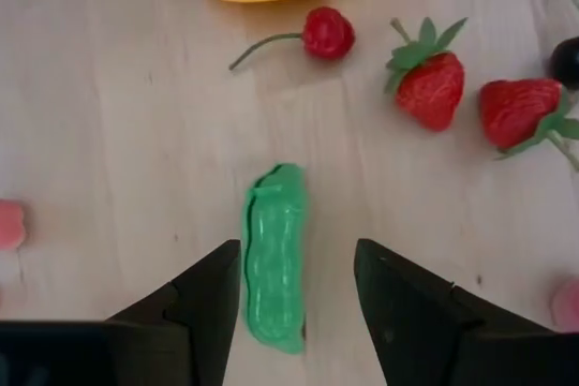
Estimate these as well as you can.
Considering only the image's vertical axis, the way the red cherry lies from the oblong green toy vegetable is up.
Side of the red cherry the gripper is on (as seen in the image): left
